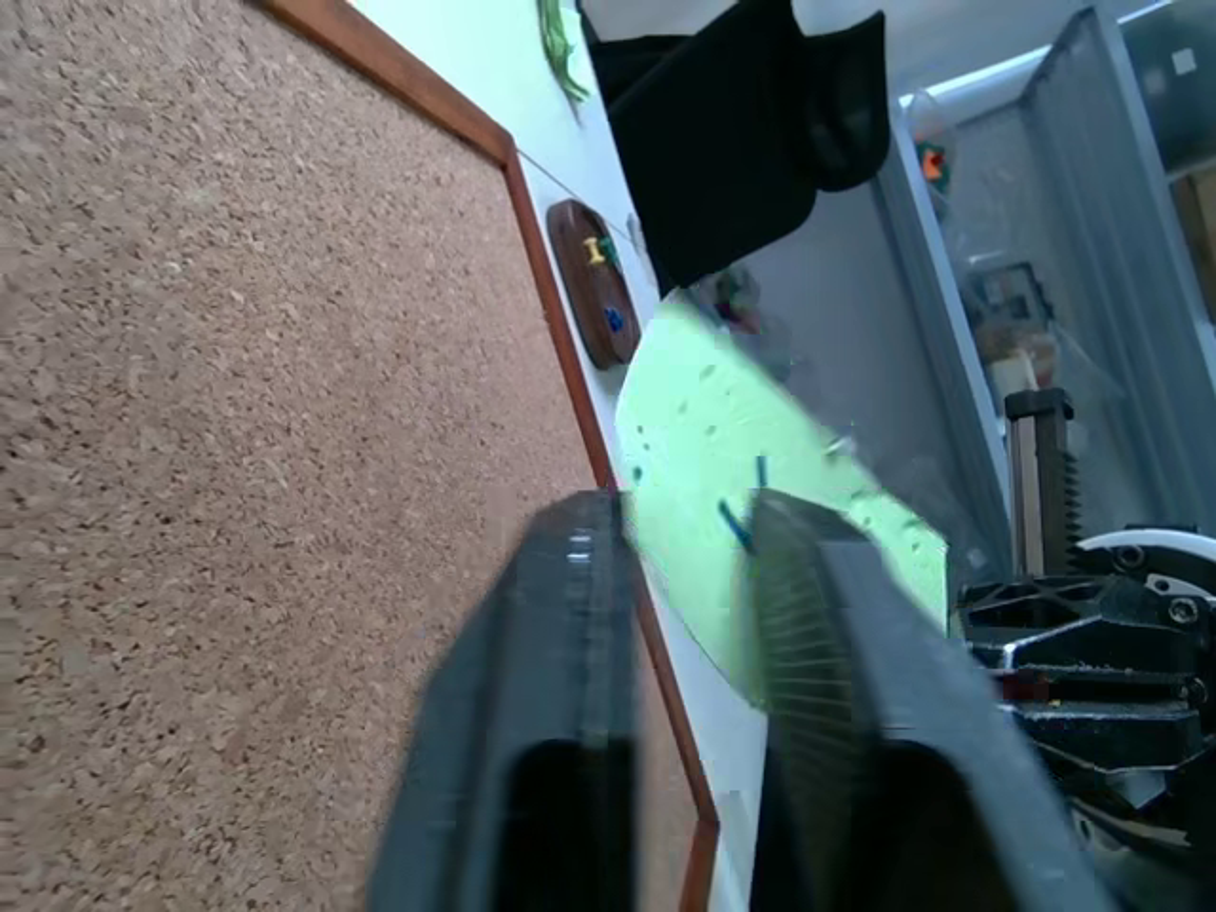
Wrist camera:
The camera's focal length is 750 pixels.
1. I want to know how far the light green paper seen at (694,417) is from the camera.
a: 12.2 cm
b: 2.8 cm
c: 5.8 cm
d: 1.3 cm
a: 12.2 cm
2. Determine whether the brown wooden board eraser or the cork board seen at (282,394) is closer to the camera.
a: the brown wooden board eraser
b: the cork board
b: the cork board
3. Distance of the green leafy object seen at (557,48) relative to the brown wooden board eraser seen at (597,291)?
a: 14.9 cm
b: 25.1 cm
b: 25.1 cm
